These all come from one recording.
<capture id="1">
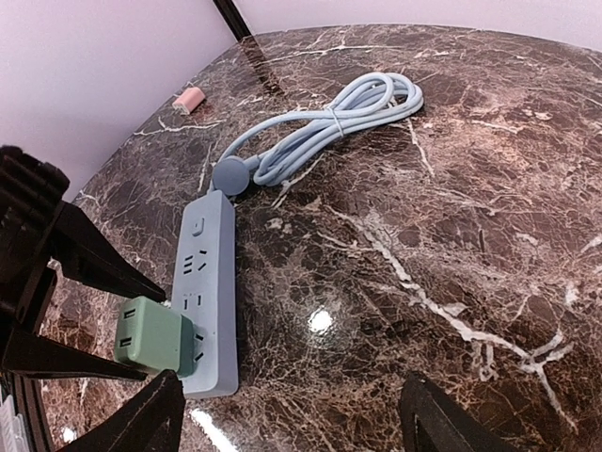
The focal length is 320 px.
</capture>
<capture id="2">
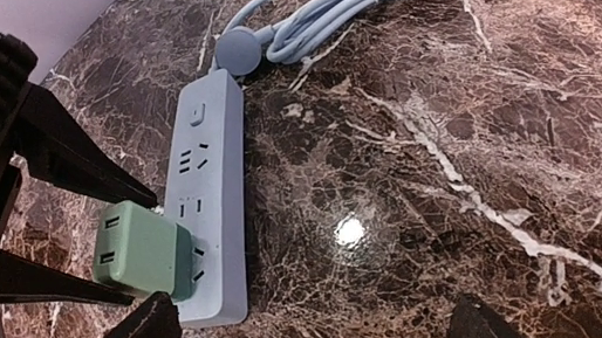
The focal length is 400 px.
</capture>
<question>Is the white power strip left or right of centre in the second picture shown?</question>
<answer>left</answer>
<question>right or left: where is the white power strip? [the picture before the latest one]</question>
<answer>left</answer>
